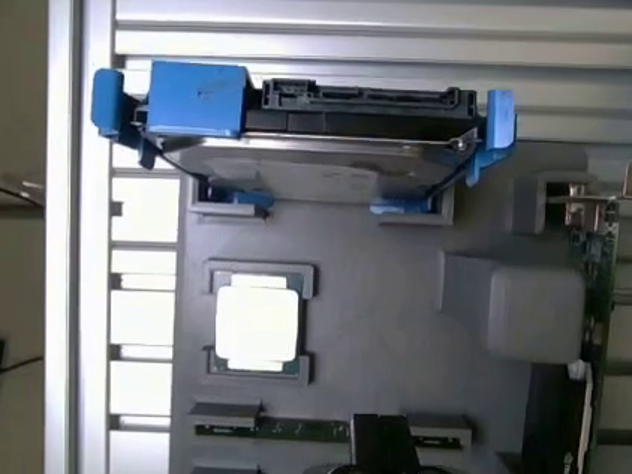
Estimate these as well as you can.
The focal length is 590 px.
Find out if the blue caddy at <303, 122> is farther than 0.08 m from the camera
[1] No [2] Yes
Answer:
2
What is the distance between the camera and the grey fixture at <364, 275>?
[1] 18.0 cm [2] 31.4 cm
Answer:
2
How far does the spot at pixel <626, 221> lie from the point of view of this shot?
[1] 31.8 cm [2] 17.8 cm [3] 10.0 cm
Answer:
1
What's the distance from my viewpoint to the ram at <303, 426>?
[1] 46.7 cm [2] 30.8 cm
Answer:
2
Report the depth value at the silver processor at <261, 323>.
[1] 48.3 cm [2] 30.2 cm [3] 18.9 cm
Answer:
2
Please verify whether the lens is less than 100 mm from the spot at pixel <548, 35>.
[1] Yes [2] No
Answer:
2
